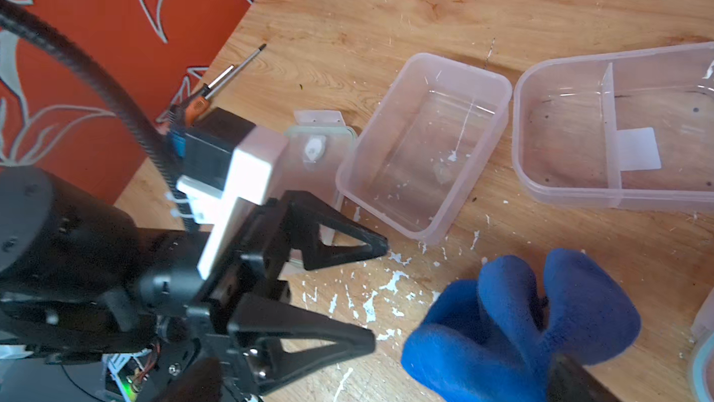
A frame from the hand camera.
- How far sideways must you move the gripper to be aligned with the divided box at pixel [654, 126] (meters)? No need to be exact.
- Right 0.28 meters
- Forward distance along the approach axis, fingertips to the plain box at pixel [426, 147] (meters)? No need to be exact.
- About 0.35 meters
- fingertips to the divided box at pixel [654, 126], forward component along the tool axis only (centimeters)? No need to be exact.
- About 28 centimeters
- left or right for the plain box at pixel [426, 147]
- Right
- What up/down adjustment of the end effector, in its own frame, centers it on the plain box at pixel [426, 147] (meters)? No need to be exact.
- Down 0.07 meters
